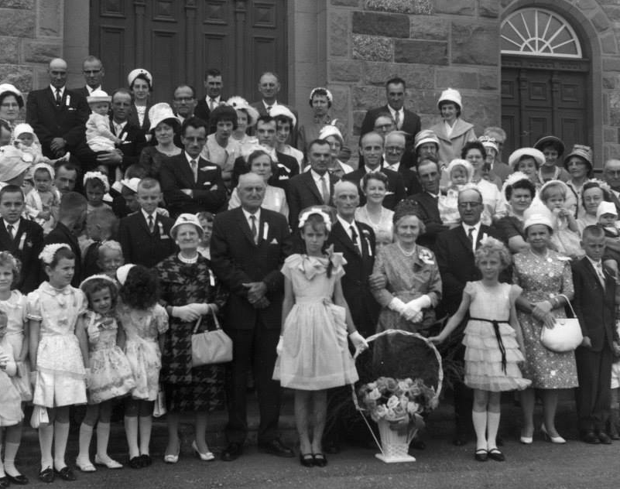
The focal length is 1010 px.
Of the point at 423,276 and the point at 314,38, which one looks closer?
the point at 423,276

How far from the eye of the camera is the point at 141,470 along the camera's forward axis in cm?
661

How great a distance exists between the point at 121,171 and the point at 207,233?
1662 millimetres

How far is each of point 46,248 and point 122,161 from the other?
2409 mm

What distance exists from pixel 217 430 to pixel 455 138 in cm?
432

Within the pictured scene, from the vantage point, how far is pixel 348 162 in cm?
1119

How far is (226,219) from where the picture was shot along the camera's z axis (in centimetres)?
731

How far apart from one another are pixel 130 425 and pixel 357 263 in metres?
2.03

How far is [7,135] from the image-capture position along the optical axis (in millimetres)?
8056

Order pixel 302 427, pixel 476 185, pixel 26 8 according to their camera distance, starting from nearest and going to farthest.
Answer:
1. pixel 302 427
2. pixel 476 185
3. pixel 26 8

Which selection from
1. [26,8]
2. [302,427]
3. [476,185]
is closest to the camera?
[302,427]

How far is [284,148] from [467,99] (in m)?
3.80

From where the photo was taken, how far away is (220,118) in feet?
28.9

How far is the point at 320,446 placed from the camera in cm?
698

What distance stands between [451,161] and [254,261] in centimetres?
291

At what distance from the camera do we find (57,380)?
646 cm

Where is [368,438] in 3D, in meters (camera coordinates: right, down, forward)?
(0.43, 1.43, 7.47)

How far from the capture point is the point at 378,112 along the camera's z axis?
1032 centimetres

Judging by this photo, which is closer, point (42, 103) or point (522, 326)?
point (522, 326)

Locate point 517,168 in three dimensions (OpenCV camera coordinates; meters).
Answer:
(1.96, -0.72, 9.53)

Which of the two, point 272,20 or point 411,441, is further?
point 272,20

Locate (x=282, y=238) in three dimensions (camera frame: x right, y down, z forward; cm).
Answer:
(-20, -4, 741)

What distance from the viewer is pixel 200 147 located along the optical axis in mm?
8502
